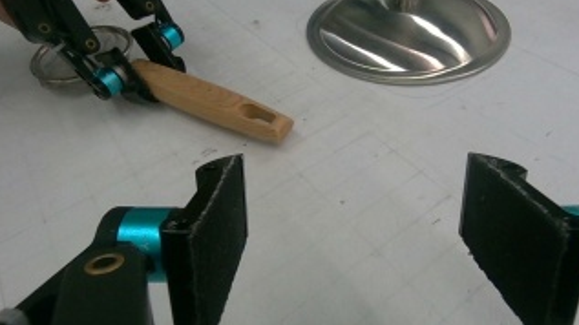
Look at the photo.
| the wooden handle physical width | 0.020 m |
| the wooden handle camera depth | 0.232 m |
